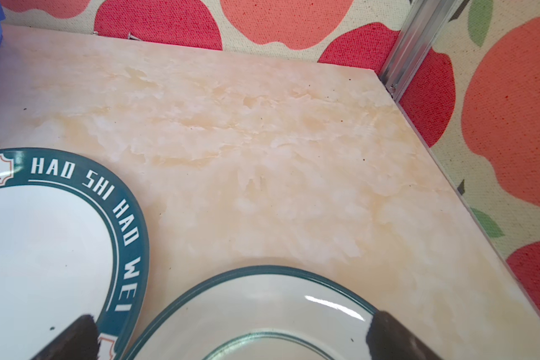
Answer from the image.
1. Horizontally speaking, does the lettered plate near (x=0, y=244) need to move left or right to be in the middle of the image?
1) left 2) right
2
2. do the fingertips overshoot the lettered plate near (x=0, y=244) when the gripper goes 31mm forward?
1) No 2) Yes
1
